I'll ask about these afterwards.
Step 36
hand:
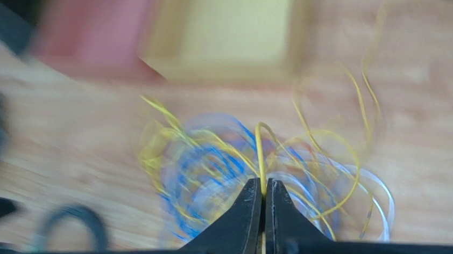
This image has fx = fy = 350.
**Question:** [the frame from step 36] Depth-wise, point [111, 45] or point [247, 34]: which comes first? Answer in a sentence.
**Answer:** Point [111, 45] and point [247, 34] differ in depth, and the closer of them is point [247, 34].

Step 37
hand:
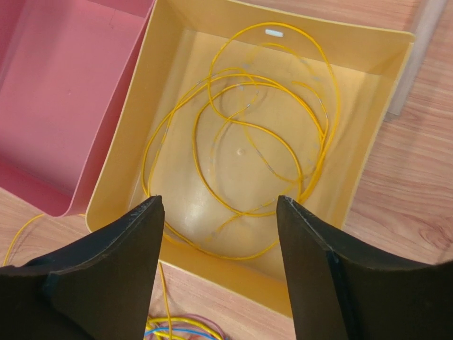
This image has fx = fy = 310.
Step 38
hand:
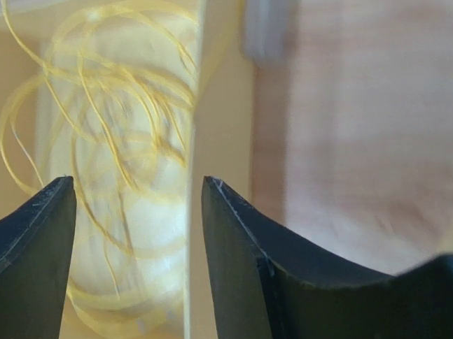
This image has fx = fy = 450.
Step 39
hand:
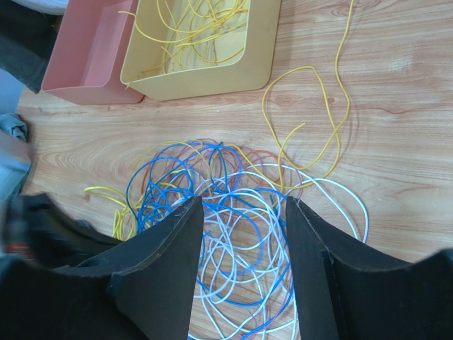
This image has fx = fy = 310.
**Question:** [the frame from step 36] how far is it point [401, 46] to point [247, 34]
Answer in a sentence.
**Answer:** The distance from point [401, 46] to point [247, 34] is 19.0 centimeters.

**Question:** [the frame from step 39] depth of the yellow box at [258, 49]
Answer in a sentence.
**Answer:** From where the picture was taken, the yellow box at [258, 49] is about 30.2 centimeters away.

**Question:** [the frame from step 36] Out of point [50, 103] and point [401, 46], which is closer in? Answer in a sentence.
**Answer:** Of point [50, 103] and point [401, 46], the one in front from the camera's view is point [401, 46].

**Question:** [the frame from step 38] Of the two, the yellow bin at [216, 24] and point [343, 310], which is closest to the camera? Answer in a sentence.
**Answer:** Between the yellow bin at [216, 24] and point [343, 310], the lens is nearest to point [343, 310].

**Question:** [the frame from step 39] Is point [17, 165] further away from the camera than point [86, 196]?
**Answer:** No

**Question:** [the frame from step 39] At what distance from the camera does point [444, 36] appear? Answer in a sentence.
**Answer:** The distance between the lens and point [444, 36] is 24.1 centimeters.

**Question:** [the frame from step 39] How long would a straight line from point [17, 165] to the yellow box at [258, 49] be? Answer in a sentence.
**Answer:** The direct distance between point [17, 165] and the yellow box at [258, 49] works out to 22.6 centimeters.

